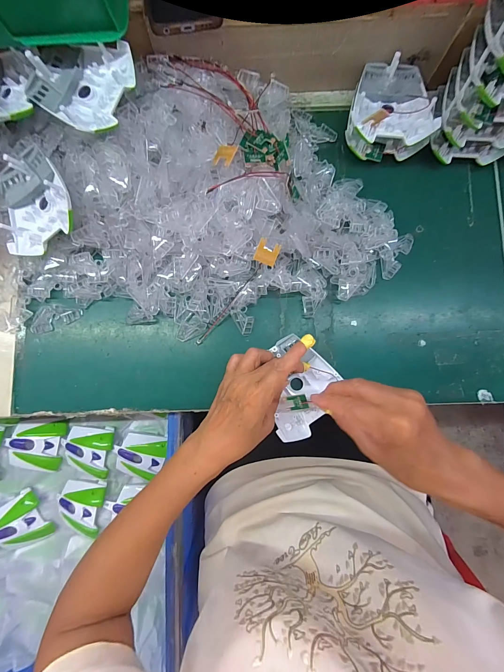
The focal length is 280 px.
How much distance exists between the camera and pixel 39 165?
331 millimetres

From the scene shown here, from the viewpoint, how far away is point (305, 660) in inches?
7.59

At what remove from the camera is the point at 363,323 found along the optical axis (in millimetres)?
363

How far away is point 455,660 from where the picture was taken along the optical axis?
186 mm

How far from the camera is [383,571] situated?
0.252 meters

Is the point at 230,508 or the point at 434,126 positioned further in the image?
the point at 230,508

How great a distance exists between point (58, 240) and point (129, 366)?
0.179 meters

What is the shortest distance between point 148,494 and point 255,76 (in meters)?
0.502

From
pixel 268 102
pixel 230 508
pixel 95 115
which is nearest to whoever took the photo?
pixel 95 115

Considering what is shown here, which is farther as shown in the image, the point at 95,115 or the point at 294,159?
the point at 294,159

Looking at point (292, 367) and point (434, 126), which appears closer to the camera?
point (292, 367)

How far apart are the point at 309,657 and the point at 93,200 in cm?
45.5

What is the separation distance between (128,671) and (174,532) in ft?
0.539

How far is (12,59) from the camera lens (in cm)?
33.6

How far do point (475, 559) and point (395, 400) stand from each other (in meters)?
1.288

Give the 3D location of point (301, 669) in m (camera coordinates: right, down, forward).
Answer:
(0.034, 0.225, 0.190)

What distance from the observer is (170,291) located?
0.354 metres

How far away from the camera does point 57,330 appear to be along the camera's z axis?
0.366 m

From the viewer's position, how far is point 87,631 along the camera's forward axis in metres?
0.262

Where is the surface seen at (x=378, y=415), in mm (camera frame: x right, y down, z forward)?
(103, 65, 231)

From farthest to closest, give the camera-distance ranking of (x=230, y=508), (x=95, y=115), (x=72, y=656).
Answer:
(x=230, y=508)
(x=95, y=115)
(x=72, y=656)

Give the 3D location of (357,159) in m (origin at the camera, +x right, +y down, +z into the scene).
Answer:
(0.141, -0.236, 0.379)

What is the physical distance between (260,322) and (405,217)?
0.238 meters
